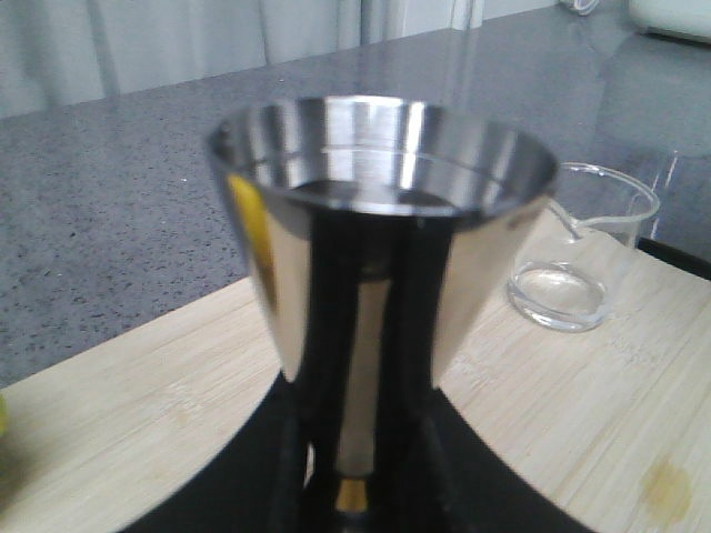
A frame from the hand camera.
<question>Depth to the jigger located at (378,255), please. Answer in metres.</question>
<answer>about 0.062 metres</answer>
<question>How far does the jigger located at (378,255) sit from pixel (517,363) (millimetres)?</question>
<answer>about 187 millimetres</answer>
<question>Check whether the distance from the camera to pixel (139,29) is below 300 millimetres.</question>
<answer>no</answer>
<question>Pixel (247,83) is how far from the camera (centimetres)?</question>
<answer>about 56.3 centimetres</answer>
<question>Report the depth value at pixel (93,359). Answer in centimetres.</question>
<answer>about 21.0 centimetres</answer>
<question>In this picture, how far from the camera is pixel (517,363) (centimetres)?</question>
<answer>about 23.0 centimetres</answer>
